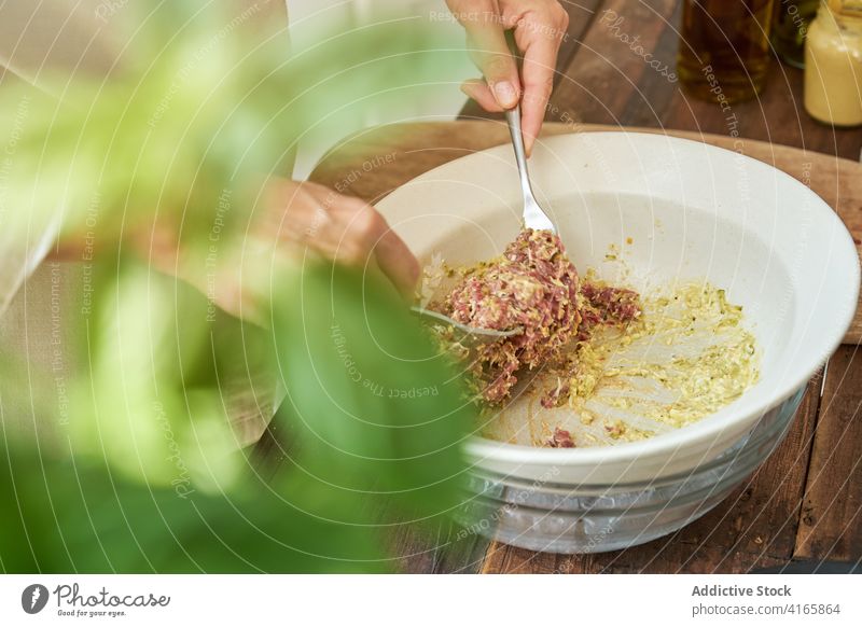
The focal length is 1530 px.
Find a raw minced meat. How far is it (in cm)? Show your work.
Position in the image: (519, 304)
Endpoints: (485, 399), (547, 231)
Apparent span = √((547 − 485)² + (399 − 231)²) = 179 px
Physical span ≈ 10.0 cm
Distance = focal length × physical span ÷ apparent span = 1530 × 10.0 ÷ 179 = 85.5 cm
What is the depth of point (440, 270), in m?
0.905
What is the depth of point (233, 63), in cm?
86.6
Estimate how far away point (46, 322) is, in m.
0.833
